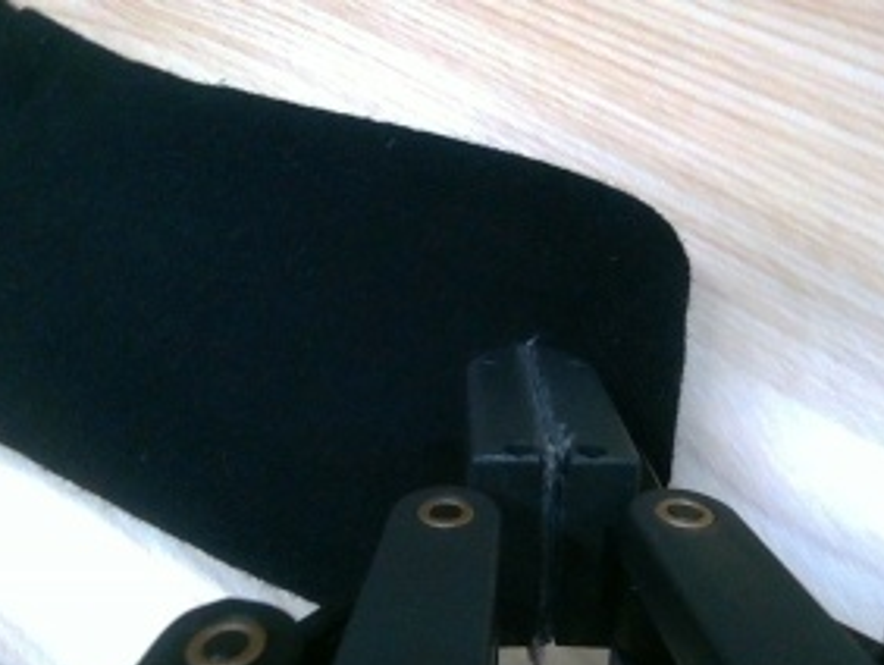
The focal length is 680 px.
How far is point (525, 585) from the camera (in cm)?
7.9
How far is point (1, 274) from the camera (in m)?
0.113
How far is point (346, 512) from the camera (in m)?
0.094
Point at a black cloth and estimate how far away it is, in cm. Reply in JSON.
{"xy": [177, 274], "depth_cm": 11.1}
